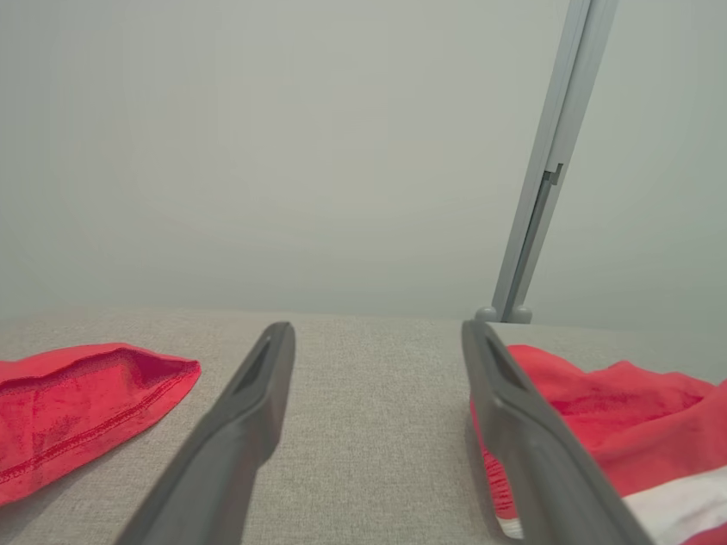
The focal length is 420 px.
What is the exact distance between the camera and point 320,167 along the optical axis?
2.108 feet

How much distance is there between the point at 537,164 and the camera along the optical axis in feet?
2.152

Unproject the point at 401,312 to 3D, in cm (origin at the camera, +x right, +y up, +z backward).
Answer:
(6.7, -7.2, -76.4)

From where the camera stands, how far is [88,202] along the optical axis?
652 millimetres

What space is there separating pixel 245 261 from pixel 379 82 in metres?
0.347

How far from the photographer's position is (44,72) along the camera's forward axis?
56.7cm

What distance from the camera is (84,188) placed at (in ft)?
2.106

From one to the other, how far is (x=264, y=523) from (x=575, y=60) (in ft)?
2.215

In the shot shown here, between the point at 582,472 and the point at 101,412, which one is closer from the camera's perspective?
the point at 582,472

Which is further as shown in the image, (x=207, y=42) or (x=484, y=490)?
(x=207, y=42)

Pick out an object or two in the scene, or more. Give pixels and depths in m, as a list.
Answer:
- garment (697, 440): 0.222 m

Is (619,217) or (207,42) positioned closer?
(207,42)

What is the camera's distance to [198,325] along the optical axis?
1.371ft

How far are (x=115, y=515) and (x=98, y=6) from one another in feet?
1.934

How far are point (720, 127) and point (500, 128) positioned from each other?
14.33 inches

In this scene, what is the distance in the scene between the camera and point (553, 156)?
25.83 inches

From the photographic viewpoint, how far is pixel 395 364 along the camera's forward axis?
14.54 inches

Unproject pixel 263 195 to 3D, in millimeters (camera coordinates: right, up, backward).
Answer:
(-154, 117, -658)
